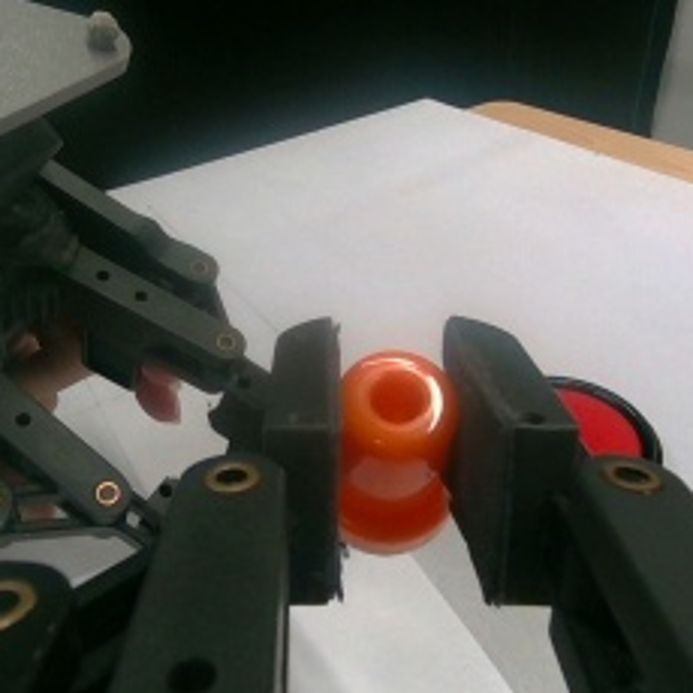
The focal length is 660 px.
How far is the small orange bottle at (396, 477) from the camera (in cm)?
9.8
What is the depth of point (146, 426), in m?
0.280
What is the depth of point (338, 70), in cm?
80.9
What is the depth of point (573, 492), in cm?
7.1
